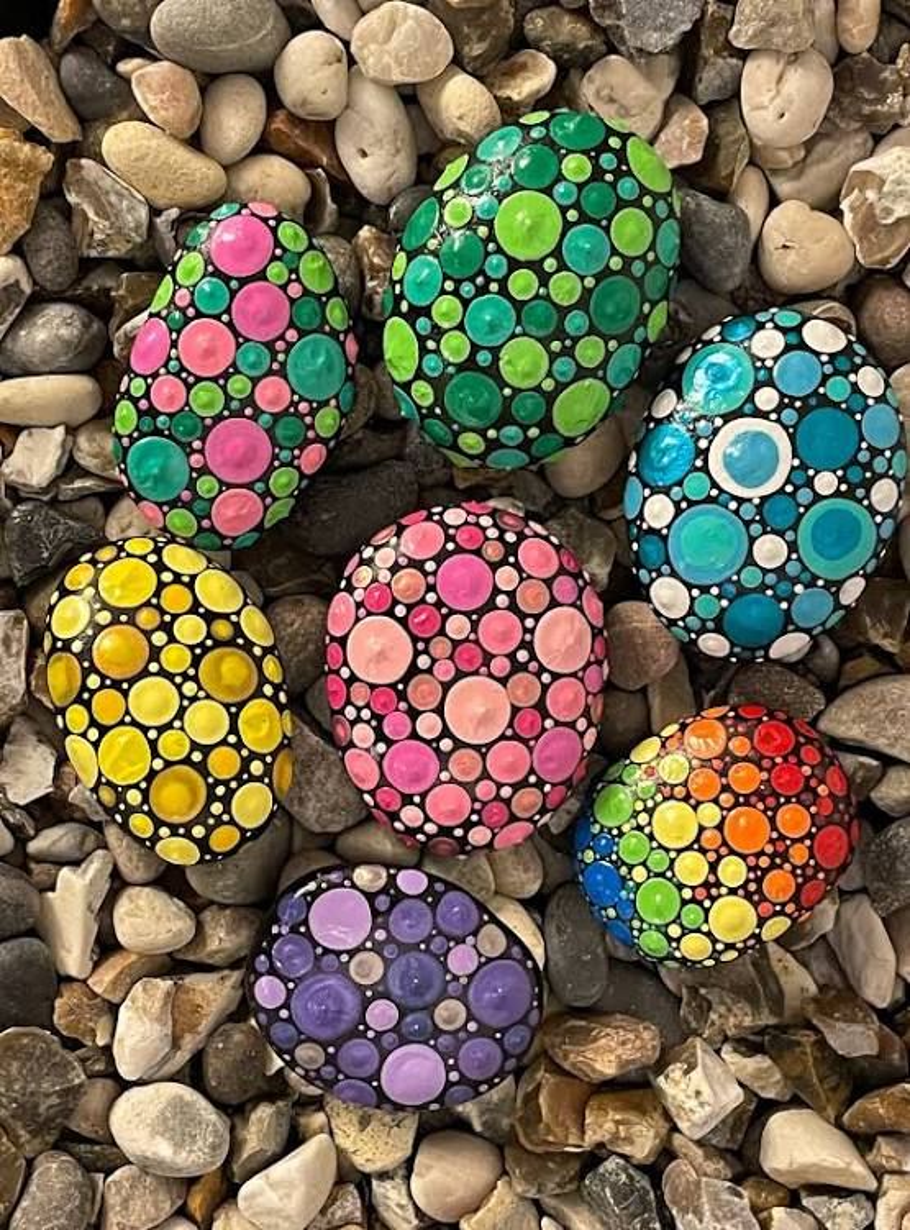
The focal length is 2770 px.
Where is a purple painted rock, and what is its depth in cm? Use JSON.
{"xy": [392, 989], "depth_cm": 47.1}
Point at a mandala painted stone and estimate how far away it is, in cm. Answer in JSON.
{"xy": [530, 286], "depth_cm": 45.7}
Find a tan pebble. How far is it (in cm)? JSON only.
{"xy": [163, 166], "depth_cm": 47.1}
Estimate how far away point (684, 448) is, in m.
0.467
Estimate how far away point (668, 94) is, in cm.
47.9
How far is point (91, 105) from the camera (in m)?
0.476
